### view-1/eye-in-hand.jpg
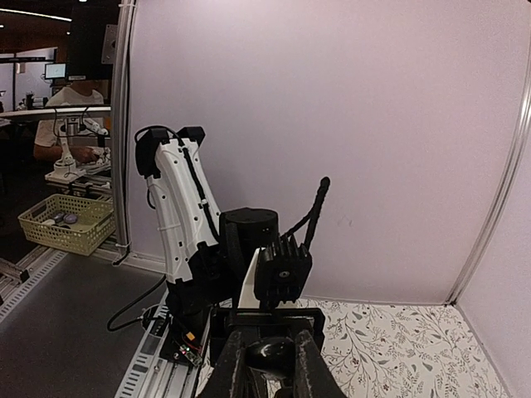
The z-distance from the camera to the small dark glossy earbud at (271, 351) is 7 cm.
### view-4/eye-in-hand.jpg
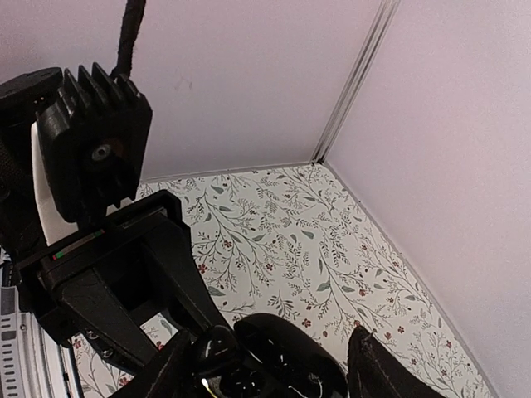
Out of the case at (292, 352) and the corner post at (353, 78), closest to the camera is the case.
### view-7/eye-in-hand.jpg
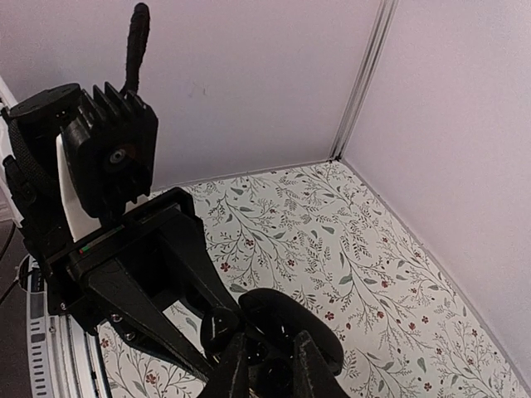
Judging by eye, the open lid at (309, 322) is 10 cm from the camera.
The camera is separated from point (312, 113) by 74 cm.
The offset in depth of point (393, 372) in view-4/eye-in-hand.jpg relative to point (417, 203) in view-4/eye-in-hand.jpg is -55 cm.
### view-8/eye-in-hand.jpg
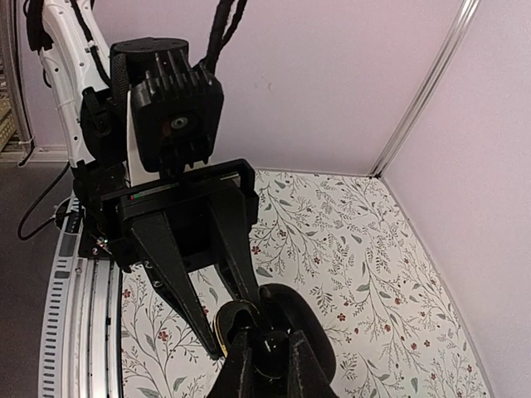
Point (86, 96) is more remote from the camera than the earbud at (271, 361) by 15 cm.
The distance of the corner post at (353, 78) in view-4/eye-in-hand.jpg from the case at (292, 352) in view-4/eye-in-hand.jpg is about 75 cm.
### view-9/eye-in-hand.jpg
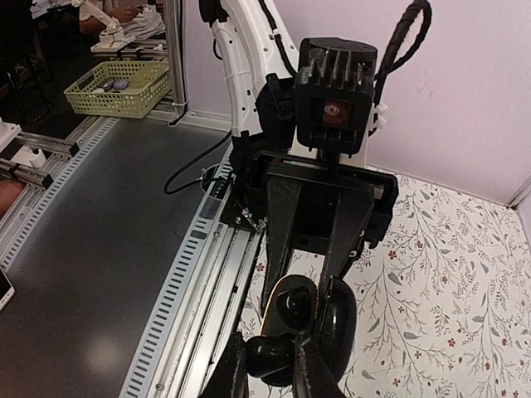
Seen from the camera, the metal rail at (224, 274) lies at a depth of 45 cm.
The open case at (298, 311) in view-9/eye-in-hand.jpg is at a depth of 11 cm.
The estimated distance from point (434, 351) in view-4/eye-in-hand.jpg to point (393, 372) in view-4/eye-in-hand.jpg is 58 cm.
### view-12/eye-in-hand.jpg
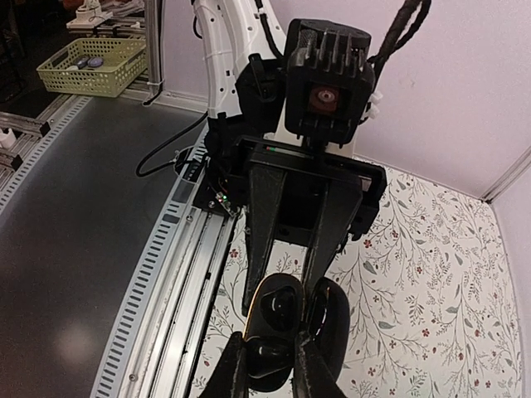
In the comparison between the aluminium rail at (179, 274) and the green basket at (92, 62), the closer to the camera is the aluminium rail.
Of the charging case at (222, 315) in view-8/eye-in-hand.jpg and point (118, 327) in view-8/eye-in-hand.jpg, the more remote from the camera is point (118, 327) in view-8/eye-in-hand.jpg.
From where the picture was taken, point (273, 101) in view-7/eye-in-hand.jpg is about 66 cm away.
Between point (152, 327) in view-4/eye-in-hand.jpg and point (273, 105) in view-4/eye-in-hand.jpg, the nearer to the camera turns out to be point (152, 327) in view-4/eye-in-hand.jpg.
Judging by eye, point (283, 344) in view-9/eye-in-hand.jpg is 8 cm from the camera.
